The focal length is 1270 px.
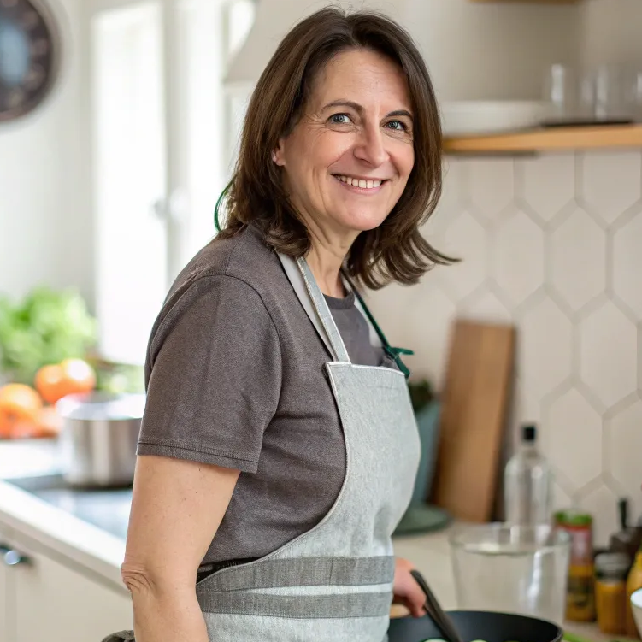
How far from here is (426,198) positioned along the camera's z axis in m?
1.56

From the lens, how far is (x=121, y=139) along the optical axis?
403cm

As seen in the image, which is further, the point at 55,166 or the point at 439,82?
the point at 55,166

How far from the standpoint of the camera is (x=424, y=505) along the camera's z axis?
2585mm

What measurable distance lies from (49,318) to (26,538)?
4.78 ft

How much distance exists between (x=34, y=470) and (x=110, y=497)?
276 mm

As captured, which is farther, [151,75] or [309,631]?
[151,75]

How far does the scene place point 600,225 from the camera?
7.35 feet

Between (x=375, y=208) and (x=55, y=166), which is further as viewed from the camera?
(x=55, y=166)

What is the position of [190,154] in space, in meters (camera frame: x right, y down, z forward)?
(-0.37, -0.47, 3.62)

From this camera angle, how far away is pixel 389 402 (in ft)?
4.86

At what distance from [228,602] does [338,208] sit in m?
0.45

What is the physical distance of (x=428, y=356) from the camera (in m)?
2.71

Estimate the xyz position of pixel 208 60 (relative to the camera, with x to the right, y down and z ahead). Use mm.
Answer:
(-311, -720, 3541)

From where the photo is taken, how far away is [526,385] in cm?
244

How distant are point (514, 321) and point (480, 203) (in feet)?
0.83

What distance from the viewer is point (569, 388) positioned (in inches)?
91.8

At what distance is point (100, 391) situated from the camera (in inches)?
152

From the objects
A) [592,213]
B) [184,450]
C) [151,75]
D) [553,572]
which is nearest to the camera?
[184,450]

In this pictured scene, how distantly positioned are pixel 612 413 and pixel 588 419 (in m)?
0.07

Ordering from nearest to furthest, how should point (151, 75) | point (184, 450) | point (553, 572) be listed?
point (184, 450), point (553, 572), point (151, 75)

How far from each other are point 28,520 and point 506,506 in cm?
91

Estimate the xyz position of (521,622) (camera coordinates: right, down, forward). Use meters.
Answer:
(0.27, 0.40, 1.68)
